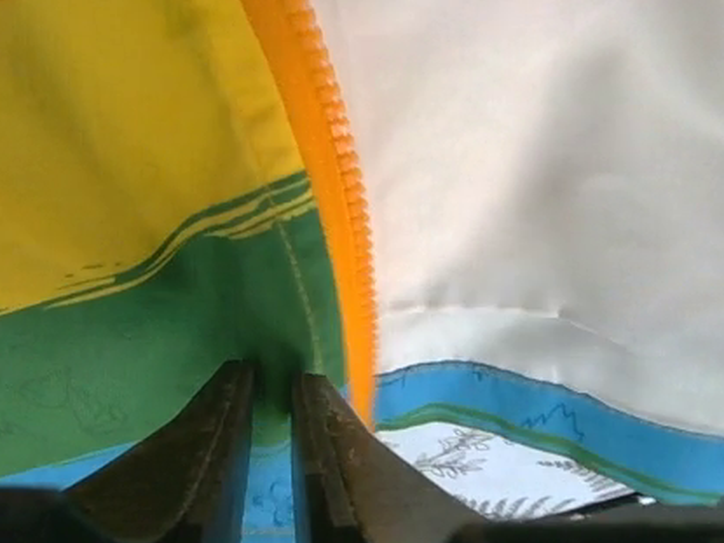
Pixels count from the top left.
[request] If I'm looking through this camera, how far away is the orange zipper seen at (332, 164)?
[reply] ~14.1 centimeters
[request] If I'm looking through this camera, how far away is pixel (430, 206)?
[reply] ~16.2 centimeters
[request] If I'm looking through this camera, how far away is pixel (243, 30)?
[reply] ~12.2 centimeters
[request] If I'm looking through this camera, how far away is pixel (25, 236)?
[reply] ~14.0 centimeters
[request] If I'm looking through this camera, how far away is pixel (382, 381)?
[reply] ~19.2 centimeters
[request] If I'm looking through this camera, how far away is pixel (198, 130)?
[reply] ~13.2 centimeters
